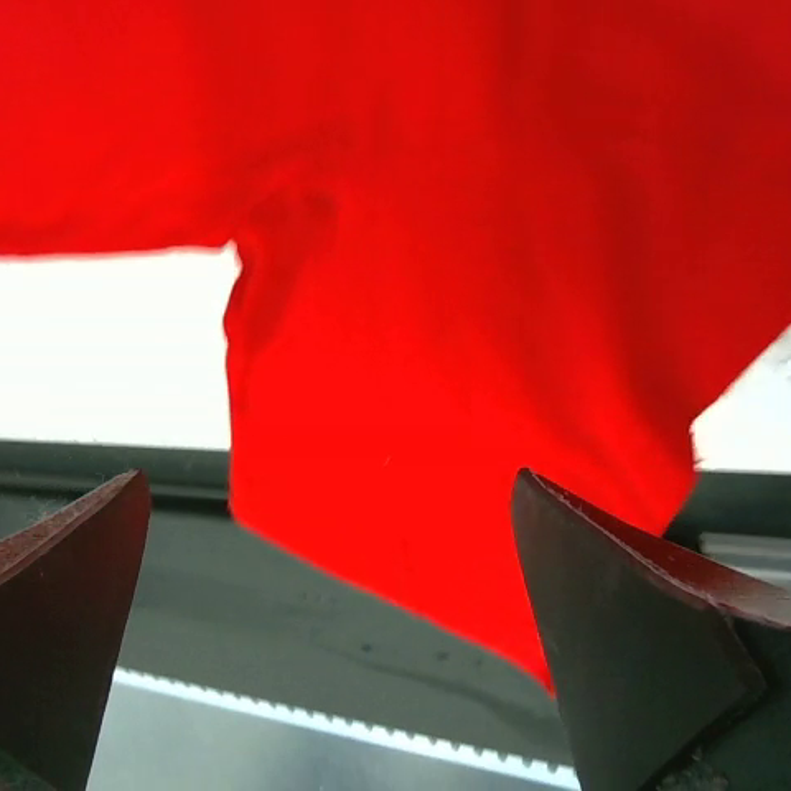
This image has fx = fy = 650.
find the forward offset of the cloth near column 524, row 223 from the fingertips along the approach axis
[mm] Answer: 88 mm.
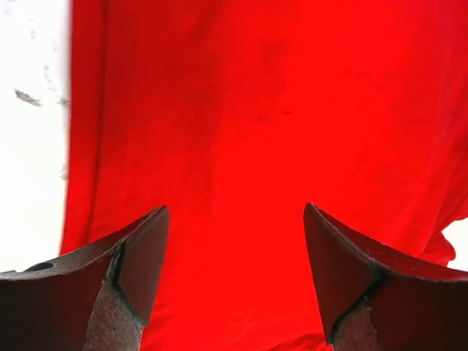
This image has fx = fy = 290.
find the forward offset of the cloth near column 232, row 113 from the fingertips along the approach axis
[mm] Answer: 83 mm.
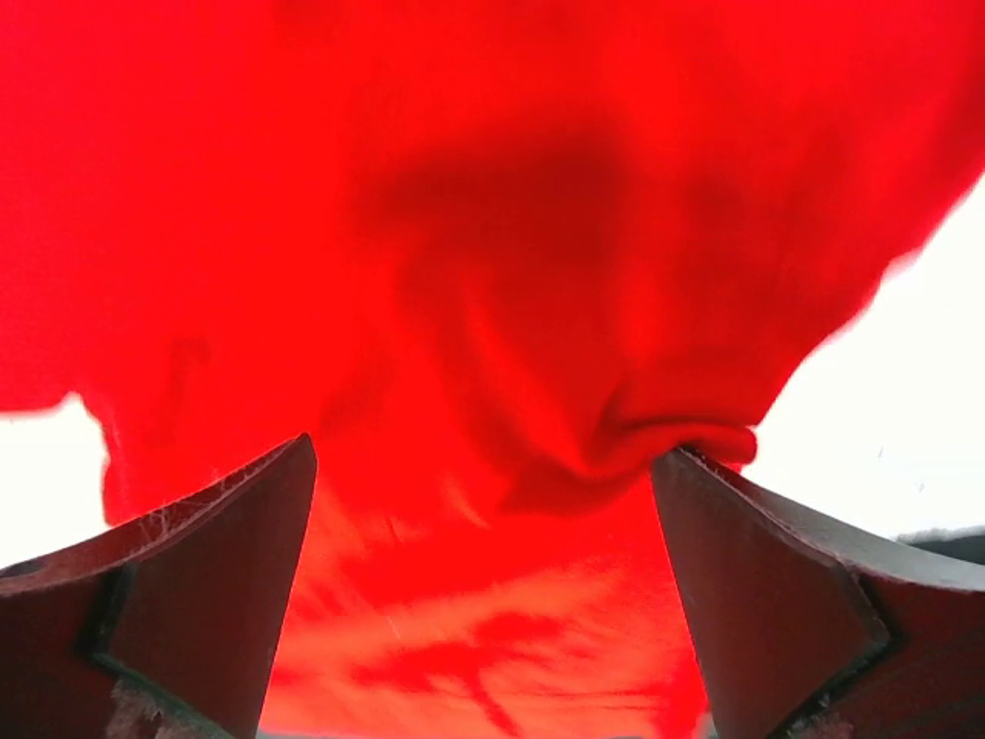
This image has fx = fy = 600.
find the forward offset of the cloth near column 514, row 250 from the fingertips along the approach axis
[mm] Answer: 24 mm.
